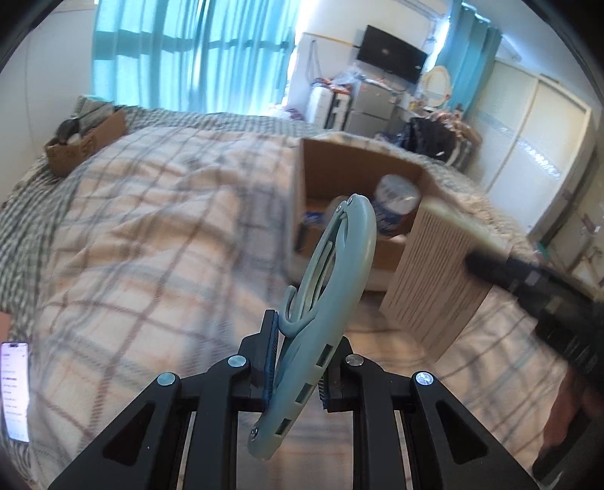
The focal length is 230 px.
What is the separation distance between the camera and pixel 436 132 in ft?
3.807

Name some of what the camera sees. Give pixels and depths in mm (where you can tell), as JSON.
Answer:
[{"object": "plaid bedspread", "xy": [132, 245], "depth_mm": 192}, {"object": "grey-green hanger hook", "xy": [332, 301]}, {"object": "blue-and-white tub", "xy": [396, 203], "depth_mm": 304}]

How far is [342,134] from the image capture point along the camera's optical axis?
53.0cm

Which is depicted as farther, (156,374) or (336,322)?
(156,374)

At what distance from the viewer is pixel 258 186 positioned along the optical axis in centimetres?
34.2

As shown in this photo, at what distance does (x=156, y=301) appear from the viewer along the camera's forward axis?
0.521ft

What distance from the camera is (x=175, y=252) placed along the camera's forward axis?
209mm

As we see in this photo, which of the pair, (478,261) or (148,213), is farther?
(148,213)

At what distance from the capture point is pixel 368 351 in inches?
9.42

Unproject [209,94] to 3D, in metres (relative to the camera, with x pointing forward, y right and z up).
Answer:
(1.805, -0.843, 1.646)

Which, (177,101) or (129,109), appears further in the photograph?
(177,101)

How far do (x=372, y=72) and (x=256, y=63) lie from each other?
1.142m

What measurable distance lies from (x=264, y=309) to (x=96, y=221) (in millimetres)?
235

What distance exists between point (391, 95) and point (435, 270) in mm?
2241

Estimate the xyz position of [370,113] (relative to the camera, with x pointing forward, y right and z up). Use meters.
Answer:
(1.717, 0.704, 1.308)

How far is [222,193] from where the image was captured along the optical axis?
0.969ft

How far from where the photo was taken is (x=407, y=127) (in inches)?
49.92

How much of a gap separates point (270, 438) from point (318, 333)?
0.044m
